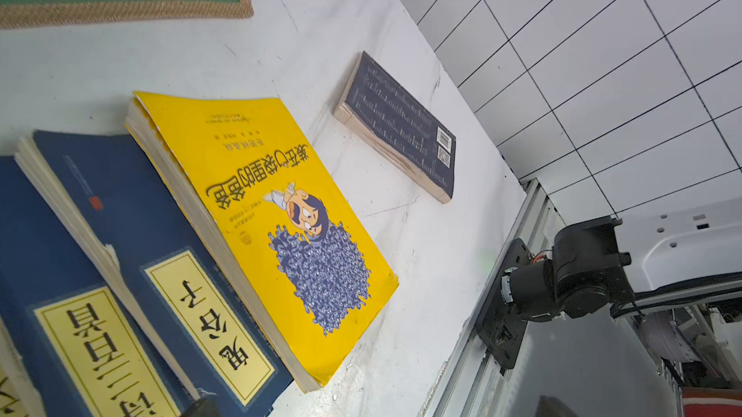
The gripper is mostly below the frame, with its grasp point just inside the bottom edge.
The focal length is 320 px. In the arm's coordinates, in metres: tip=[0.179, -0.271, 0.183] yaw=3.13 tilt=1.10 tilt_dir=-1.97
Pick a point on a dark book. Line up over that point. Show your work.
Dark book: pixel (381, 113)
Going straight down, the gripper lands at: (241, 415)
Offset right in the picture ≈ 0.118 m
Offset up in the picture ≈ 0.311 m
Picture right, in the arm's axes = (cos(yaw), sin(yaw)) = (cos(3.13), sin(3.13)) = (-1.000, 0.012)
Picture up, in the arm's axes = (-sin(yaw), cos(yaw)) = (-0.012, -1.000)
Move = offset right * picture right + offset up * picture up = 0.118 * (-1.000, 0.012) + 0.311 * (-0.012, -1.000) = (-0.122, -0.310) m
Goal = tip + move = (0.179, -0.271) + (-0.122, -0.310) = (0.057, -0.581) m
Length of the move = sqrt((-0.122)^2 + (-0.310)^2) = 0.333 m
Lined up already (within 0.02 m)? 0.333 >= 0.02, so no
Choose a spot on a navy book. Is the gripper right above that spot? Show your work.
Navy book: pixel (177, 286)
Going straight down, the gripper lands at: (241, 415)
Offset right in the picture ≈ -0.049 m
Offset up in the picture ≈ 0.060 m
Picture right, in the arm's axes = (cos(yaw), sin(yaw)) = (cos(3.13), sin(3.13)) = (-1.000, 0.012)
Picture up, in the arm's axes = (-sin(yaw), cos(yaw)) = (-0.012, -1.000)
Move = offset right * picture right + offset up * picture up = -0.049 * (-1.000, 0.012) + 0.060 * (-0.012, -1.000) = (0.048, -0.061) m
Goal = tip + move = (0.179, -0.271) + (0.048, -0.061) = (0.227, -0.332) m
Length of the move = sqrt(0.048^2 + (-0.061)^2) = 0.078 m
Lined up (within 0.02 m)? 0.078 >= 0.02, so no
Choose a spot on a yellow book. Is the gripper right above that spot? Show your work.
Yellow book: pixel (266, 209)
Going straight down, the gripper lands at: (241, 415)
Offset right in the picture ≈ -0.006 m (measured in the arm's xy plane; from this camera angle, the point appears right of the landing spot)
Offset up in the picture ≈ 0.125 m
Picture right, in the arm's axes = (cos(yaw), sin(yaw)) = (cos(3.13), sin(3.13)) = (-1.000, 0.012)
Picture up, in the arm's axes = (-sin(yaw), cos(yaw)) = (-0.012, -1.000)
Move = offset right * picture right + offset up * picture up = -0.006 * (-1.000, 0.012) + 0.125 * (-0.012, -1.000) = (0.005, -0.125) m
Goal = tip + move = (0.179, -0.271) + (0.005, -0.125) = (0.184, -0.396) m
Length of the move = sqrt(0.005^2 + (-0.125)^2) = 0.125 m
Lined up (within 0.02 m)? 0.125 >= 0.02, so no
